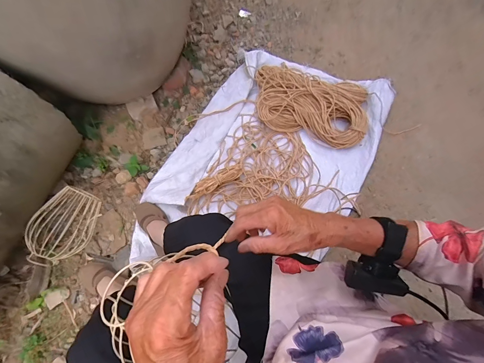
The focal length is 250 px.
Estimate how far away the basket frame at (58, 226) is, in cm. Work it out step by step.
Opposite edges: (28, 260), (95, 196)
Real span ≈ 31.6 cm
Apparent span = √((95 − 28)² + (260 − 196)²) = 93 px
Distance from the camera = focal length × real span / apparent span = 250 × 31.6 / 93 = 84.9 cm
